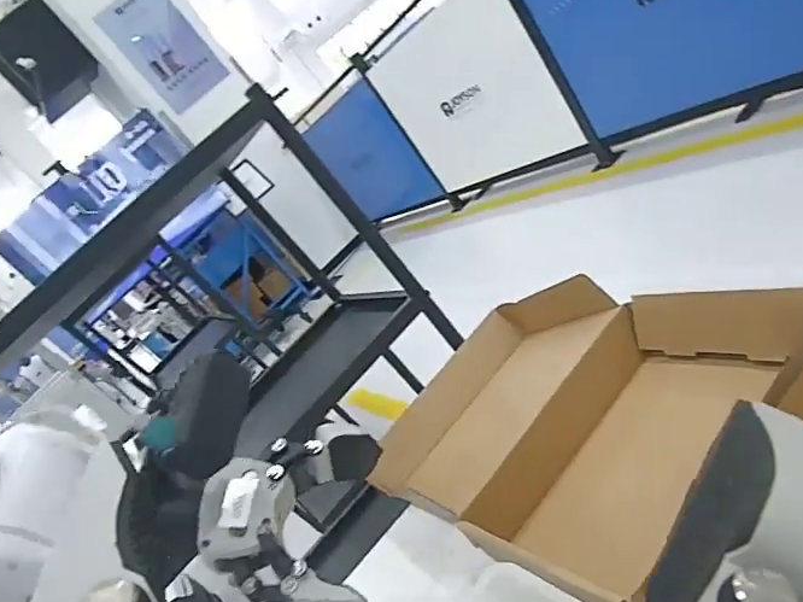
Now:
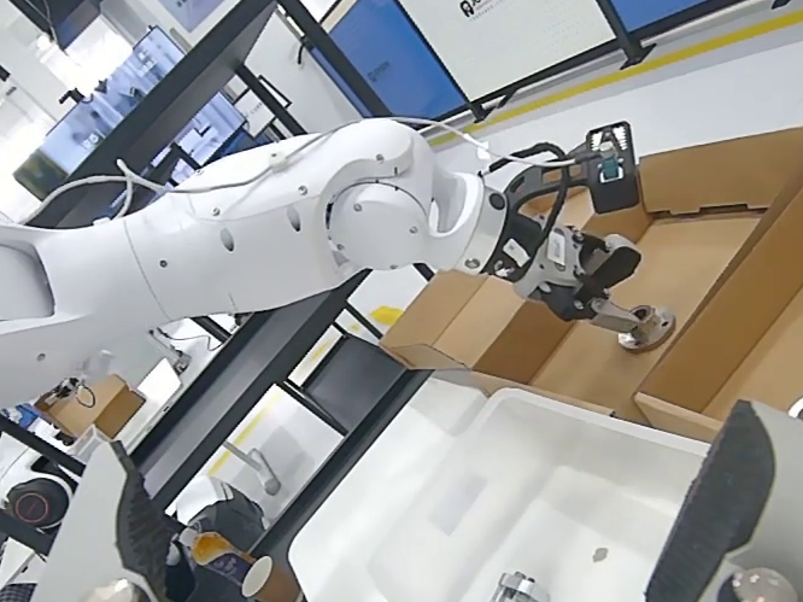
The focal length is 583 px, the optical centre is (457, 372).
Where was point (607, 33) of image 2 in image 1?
[579, 138]
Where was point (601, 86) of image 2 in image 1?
[573, 186]
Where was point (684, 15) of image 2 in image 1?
[652, 125]
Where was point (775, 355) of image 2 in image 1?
hidden
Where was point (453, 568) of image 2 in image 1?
out of view
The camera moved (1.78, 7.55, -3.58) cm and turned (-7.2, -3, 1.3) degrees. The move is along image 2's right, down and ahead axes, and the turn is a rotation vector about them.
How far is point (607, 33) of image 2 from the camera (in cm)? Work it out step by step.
Match in image 1: (579, 138)
Lens distortion: too large to triangulate
Estimated depth ≈ 250.2 cm
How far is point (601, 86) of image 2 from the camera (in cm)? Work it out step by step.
Match in image 1: (573, 186)
Lens distortion: small
Without the rotation = (573, 186) rotated by (7.2, 3, -1.3) degrees = (607, 95)
Parallax in y = 95 − 86 = 9 px, too small to triangulate
Estimated depth ≈ 258.2 cm
